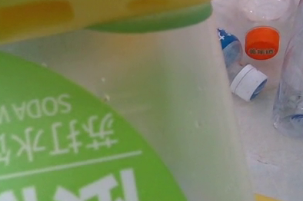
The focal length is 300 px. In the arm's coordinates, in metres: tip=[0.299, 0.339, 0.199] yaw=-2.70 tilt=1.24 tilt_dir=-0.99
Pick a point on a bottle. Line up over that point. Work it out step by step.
Bottle: at (97, 155)
Where the gripper would land: (112, 199)
Error right in the image ≈ 0.018 m, ignoring height (the point only appears left of the landing spot because of the viewpoint)
Error up in the image ≈ -0.015 m, ignoring height (the point only appears above the landing spot because of the viewpoint)
Image right, in the arm's axes = (cos(yaw), sin(yaw)) = (cos(-2.70), sin(-2.70)) = (-0.904, -0.427)
Image up, in the arm's axes = (-sin(yaw), cos(yaw)) = (0.427, -0.904)
Move = error right · image right + error up · image up = 0.018 · (-0.904, -0.427) + (-0.015) · (0.427, -0.904) = (-0.023, 0.006) m
Target = tip + move = (0.299, 0.339) + (-0.023, 0.006) = (0.276, 0.345) m
Length of the move = √((-0.023)² + 0.006²) = 0.024 m
Lined up before the move (within 0.02 m)? 0.024 ≥ 0.02, so no
